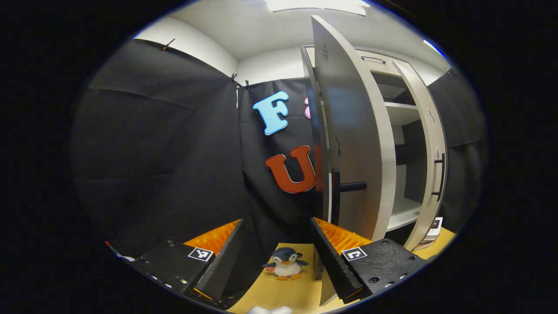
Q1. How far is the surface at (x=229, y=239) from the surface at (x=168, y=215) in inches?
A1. Approximately 22.7 inches.

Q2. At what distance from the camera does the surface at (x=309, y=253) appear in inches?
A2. About 27.6 inches from the camera.

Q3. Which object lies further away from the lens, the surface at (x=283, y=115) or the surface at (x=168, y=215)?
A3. I think the surface at (x=283, y=115).

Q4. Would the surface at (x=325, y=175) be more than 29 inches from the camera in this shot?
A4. Nope

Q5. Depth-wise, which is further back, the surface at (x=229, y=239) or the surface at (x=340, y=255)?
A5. The surface at (x=229, y=239).

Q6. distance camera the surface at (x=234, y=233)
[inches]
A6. 4.1 inches or so.

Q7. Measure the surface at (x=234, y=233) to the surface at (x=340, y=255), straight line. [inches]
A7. About 3.5 inches.

